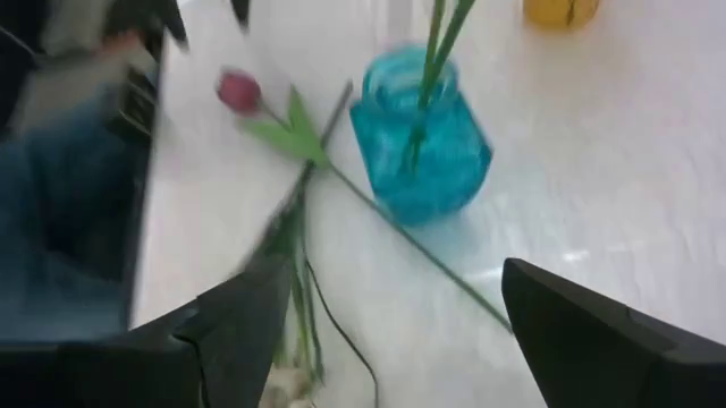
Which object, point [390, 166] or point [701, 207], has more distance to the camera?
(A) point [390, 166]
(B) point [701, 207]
(B) point [701, 207]
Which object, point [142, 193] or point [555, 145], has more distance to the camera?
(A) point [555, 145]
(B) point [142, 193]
(B) point [142, 193]
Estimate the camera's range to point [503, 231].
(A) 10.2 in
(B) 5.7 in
(A) 10.2 in
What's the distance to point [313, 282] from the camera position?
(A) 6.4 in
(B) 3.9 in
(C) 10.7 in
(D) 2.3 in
(C) 10.7 in
